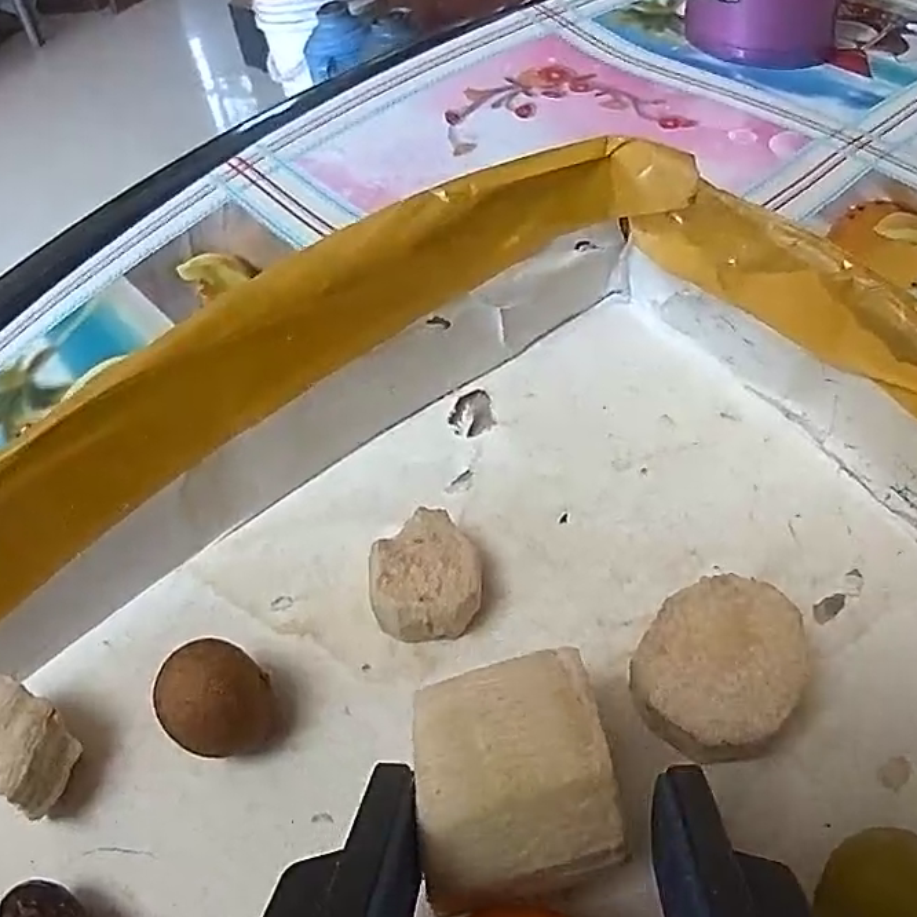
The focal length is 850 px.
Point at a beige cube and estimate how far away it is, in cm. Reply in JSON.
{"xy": [514, 781], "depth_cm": 10.9}
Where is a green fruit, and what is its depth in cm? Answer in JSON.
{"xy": [895, 898], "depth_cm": 10.8}
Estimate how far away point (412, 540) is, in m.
0.153
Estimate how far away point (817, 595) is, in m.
0.154
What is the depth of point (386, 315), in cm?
16.2
